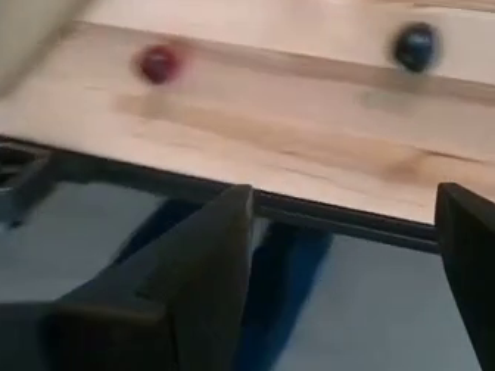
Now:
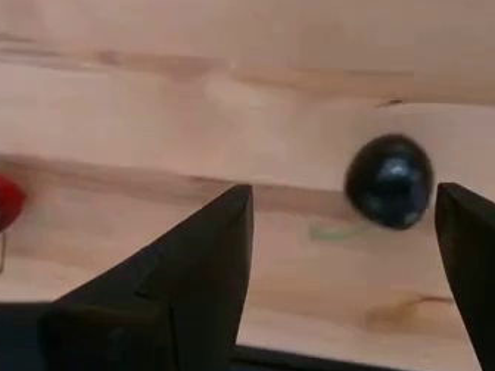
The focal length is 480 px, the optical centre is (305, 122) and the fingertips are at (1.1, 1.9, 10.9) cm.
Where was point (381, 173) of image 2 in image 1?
[410, 41]
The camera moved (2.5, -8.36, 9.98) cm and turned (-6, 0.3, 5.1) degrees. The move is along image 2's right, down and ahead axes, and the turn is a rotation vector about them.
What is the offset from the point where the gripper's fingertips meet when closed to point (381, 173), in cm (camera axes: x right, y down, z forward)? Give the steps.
Match in image 1: (410, 41)
Lens distortion: small
Corrected for the turn = (410, 41) rotated by (6, -0.3, -5.1) degrees = (400, -21)
Disparity in y = -21 - 173 = -194 px
Pixels from centre = -21 - 122 = -143 px
Depth = (focal length * move down - pixels from centre * move ahead) / disparity = (480 * (-8.36) - (-143) * 9.98) / (-194) = (-4012.8 - (-1427.14)) / (-194) = -2585.66 / (-194) = 13.3 cm
Right of the camera = (x - centre x) * depth / focal length = (381 - 305) * 13.3 / 480 = 2.1 cm
Down from the camera = (y - centre y) * depth / focal length = (173 - 122) * 13.3 / 480 = 1.4 cm
Offset = (right, down, depth) - fingertips = (2.1, 1.4, 13.3) - (1.1, 1.9, 10.9) = (1.0, -0.5, 2.4) cm
If I closed now, would that point be between the fingertips? no
